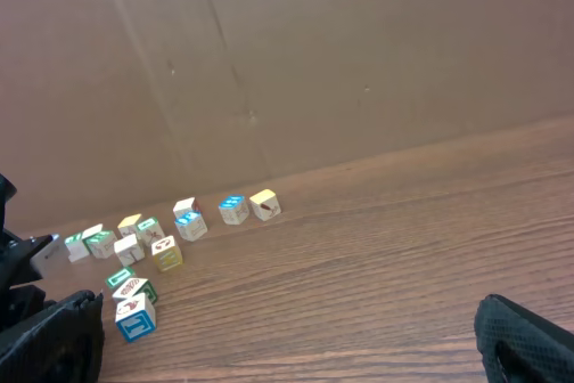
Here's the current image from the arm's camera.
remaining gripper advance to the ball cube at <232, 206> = 38.9 centimeters
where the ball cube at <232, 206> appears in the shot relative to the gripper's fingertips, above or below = above
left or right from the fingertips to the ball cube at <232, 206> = left
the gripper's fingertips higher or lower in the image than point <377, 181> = lower
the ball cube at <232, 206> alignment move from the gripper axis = left: 9.8 centimeters, down: 18.7 centimeters
